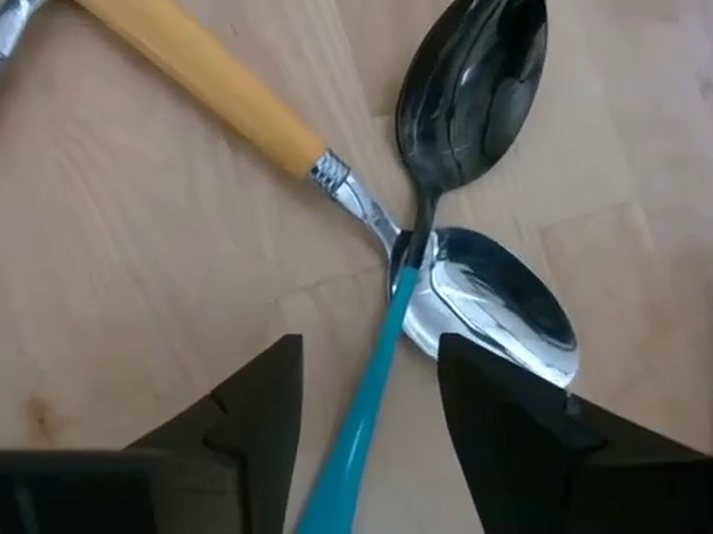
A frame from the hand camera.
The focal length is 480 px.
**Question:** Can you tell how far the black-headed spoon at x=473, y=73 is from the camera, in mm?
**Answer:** Roughly 141 mm

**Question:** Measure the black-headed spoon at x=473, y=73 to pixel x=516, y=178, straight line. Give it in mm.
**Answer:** Roughly 42 mm

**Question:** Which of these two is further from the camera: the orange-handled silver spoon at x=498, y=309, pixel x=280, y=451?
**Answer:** The orange-handled silver spoon at x=498, y=309

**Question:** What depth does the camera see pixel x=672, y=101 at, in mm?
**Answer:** Roughly 192 mm

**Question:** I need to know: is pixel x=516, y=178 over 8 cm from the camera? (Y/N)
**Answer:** Y

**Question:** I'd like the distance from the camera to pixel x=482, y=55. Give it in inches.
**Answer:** Roughly 5.6 in

